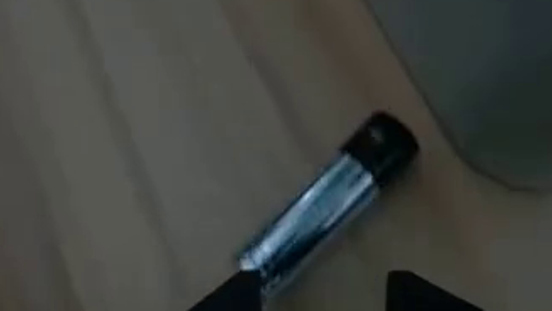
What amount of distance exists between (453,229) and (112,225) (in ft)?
0.260

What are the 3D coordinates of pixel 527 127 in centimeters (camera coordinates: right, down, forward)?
(4.8, -0.5, 10.6)

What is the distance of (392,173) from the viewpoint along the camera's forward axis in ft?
0.418

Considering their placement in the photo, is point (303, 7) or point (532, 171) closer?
point (532, 171)

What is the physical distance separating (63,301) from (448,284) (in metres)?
0.087

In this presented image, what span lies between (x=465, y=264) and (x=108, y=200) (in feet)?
0.276

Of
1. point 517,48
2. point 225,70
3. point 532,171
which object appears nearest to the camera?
point 517,48

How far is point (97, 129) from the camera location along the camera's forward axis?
5.30 inches

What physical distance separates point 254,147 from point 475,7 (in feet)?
0.189

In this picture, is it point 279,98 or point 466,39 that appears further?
point 279,98

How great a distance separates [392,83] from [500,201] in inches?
1.51

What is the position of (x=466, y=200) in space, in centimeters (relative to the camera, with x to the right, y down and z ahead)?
(4.5, 1.1, 12.8)

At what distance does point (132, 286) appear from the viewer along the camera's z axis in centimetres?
12.2

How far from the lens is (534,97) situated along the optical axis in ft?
0.321

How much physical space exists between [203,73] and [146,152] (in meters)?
0.025

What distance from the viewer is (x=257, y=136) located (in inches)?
5.27

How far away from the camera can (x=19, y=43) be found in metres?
0.142

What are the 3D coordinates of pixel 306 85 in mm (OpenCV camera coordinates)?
(7, -17, 138)

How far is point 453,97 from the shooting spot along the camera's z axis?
0.123m

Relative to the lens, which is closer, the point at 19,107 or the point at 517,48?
the point at 517,48

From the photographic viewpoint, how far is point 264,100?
137 millimetres

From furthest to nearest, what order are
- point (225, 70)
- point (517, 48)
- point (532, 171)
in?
point (225, 70) → point (532, 171) → point (517, 48)

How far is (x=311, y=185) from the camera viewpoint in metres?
0.127
